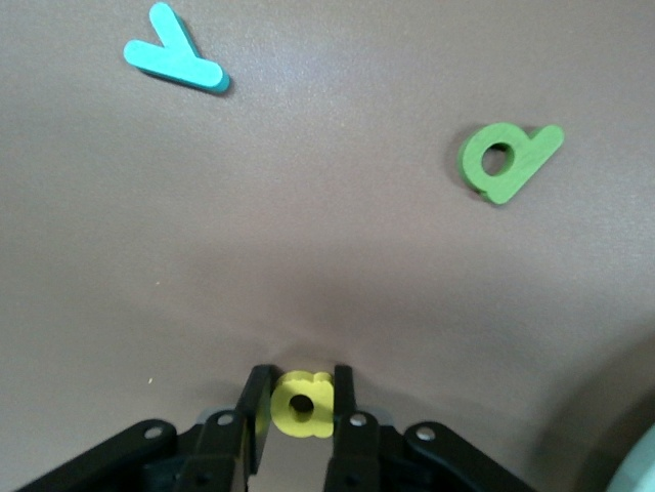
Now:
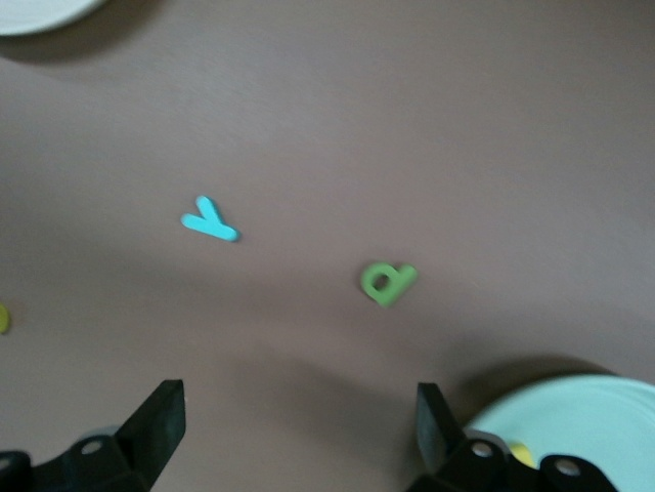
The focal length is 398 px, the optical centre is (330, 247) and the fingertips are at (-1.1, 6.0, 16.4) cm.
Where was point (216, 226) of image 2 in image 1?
[187, 62]
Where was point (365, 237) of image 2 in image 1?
[467, 76]
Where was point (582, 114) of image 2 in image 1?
out of view
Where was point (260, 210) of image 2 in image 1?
[267, 30]
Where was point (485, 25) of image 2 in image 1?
out of view
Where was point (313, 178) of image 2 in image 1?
out of view
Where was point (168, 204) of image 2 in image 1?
[104, 26]
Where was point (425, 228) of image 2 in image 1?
[578, 55]
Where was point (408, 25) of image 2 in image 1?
out of view
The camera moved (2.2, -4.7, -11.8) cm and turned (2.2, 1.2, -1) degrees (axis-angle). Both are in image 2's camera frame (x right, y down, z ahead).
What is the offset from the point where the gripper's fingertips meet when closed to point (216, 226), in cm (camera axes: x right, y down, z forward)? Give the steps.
In image 1: (187, 62)
Lens distortion: small
Corrected for the turn = (187, 62) rotated by (-2.2, -1.2, 1) degrees = (183, 76)
Parallax in y = 76 - 226 = -150 px
Pixels from centre = 76 - 247 = -171 px
Depth = (focal length * move down - pixels from centre * move ahead) / parallax = (398 * (-4.7) - (-171) * (-11.8)) / (-150) = (-1870.6 - 2017.8) / (-150) = -3888.4 / (-150) = 25.9 cm
Right of the camera = (x - centre x) * depth / focal length = (216 - 330) * 25.9 / 398 = -7.4 cm
Down from the camera = (y - centre y) * depth / focal length = (226 - 247) * 25.9 / 398 = -1.4 cm
Offset = (right, down, depth) - fingertips = (-7.4, -1.4, 25.9) - (-1.1, 6.0, 16.4) = (-6.3, -7.4, 9.5) cm
If I closed now, would that point be between the fingertips? no
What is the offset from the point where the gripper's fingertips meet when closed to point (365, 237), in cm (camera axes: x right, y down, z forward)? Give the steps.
In image 1: (467, 76)
Lens distortion: small
Corrected for the turn = (467, 76) rotated by (-2.2, -1.2, 1) degrees = (458, 97)
Parallax in y = 97 - 237 = -140 px
Pixels from centre = 97 - 247 = -150 px
Depth = (focal length * move down - pixels from centre * move ahead) / parallax = (398 * (-4.7) - (-150) * (-11.8)) / (-140) = (-1870.6 - 1770) / (-140) = -3640.6 / (-140) = 26.0 cm
Right of the camera = (x - centre x) * depth / focal length = (365 - 330) * 26.0 / 398 = 2.3 cm
Down from the camera = (y - centre y) * depth / focal length = (237 - 247) * 26.0 / 398 = -0.7 cm
Offset = (right, down, depth) - fingertips = (2.3, -0.7, 26.0) - (-1.1, 6.0, 16.4) = (3.4, -6.7, 9.6) cm
If I closed now, would that point be between the fingertips? no
